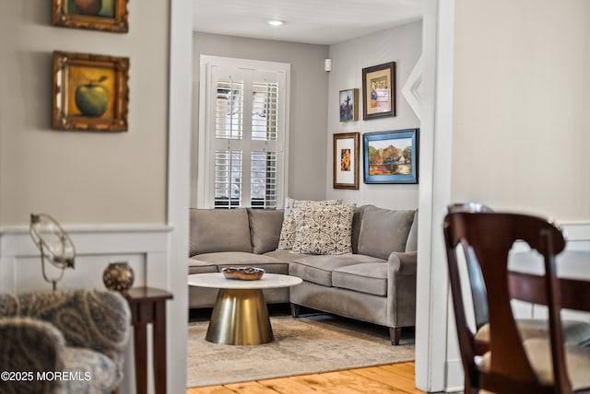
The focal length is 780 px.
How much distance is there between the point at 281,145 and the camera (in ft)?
25.2

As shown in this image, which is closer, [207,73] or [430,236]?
[430,236]

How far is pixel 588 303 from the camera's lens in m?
2.43

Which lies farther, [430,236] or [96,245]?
[430,236]

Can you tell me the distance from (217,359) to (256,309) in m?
0.58

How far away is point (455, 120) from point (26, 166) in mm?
2221

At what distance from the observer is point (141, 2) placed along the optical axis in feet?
11.0

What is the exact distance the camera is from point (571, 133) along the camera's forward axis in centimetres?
465

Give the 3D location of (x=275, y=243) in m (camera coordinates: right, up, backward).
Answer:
(-0.18, -0.42, -7.04)

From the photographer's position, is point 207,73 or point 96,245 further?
point 207,73

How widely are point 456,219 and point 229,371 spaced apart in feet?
7.96

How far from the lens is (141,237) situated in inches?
131

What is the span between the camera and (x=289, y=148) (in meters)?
7.70

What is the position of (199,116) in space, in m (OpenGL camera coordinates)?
(-0.89, 0.75, -7.30)

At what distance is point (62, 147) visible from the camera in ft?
10.5

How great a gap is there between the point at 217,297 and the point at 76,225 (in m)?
2.57

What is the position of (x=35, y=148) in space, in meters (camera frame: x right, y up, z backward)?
(-1.05, 0.20, -3.15)

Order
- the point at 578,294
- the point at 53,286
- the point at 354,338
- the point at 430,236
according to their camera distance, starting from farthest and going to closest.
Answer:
1. the point at 354,338
2. the point at 430,236
3. the point at 53,286
4. the point at 578,294

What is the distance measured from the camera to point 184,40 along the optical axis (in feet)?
11.2

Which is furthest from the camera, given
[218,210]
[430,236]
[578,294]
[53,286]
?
[218,210]

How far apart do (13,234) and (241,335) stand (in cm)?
244

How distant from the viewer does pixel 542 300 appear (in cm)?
245

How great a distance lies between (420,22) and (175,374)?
4.26 metres
